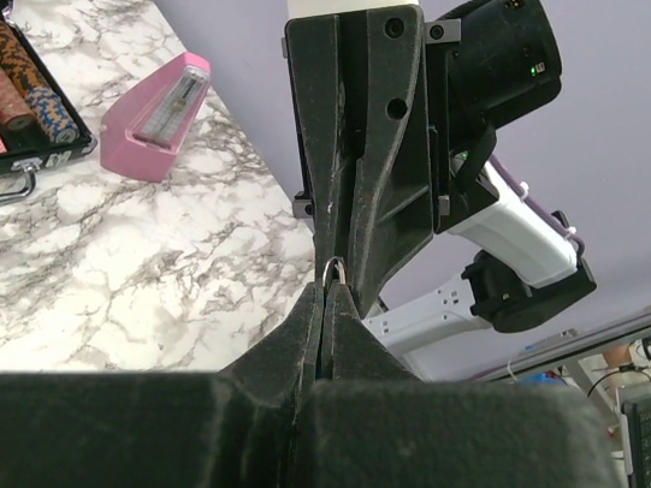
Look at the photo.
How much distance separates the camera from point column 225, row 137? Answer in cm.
Its depth is about 91.2 cm.

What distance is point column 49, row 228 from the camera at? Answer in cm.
The depth is 59.5 cm.

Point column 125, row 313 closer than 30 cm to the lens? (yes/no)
No.

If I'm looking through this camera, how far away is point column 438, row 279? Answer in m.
The camera is 0.927 m from point column 438, row 279.

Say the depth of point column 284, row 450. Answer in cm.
It's about 5.5 cm away.

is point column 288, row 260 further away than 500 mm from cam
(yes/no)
Yes.

